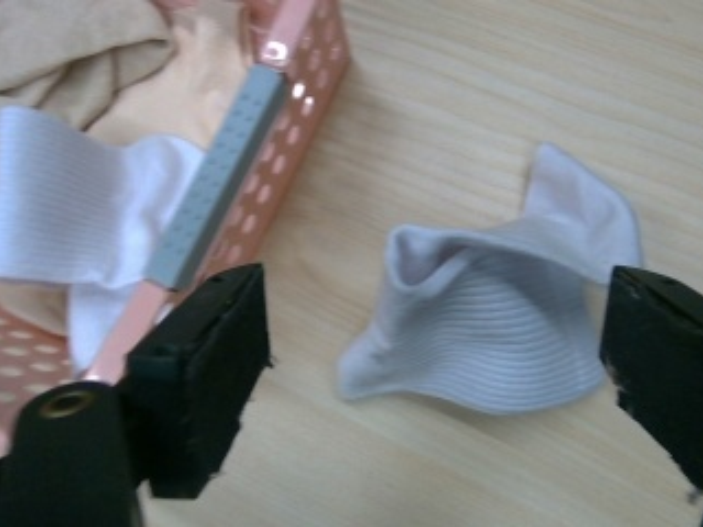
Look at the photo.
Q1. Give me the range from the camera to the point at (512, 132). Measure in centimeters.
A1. 22.3 cm

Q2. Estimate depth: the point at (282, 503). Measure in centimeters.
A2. 21.9 cm

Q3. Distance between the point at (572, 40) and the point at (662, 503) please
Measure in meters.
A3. 0.215 m

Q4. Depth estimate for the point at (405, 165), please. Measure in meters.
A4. 0.231 m

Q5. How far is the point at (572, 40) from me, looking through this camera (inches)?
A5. 8.9 in

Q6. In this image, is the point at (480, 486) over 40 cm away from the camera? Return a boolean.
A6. false

